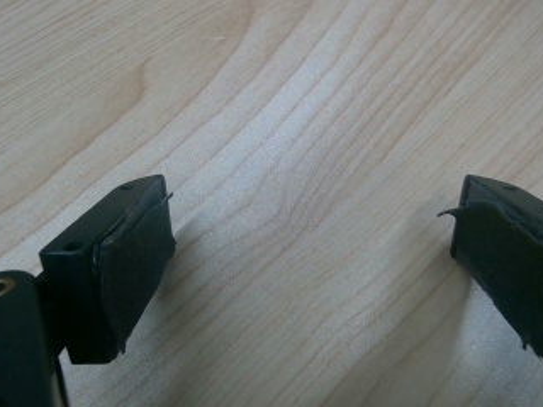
Relative to the camera, pixel (250, 41) sits at a depth of 13.4 centimeters.
Of pixel (235, 307) and pixel (158, 94), the lower depth value goes to pixel (235, 307).
The front-to-back separation from pixel (182, 151) back to pixel (302, 29) is 2.1 centimeters.
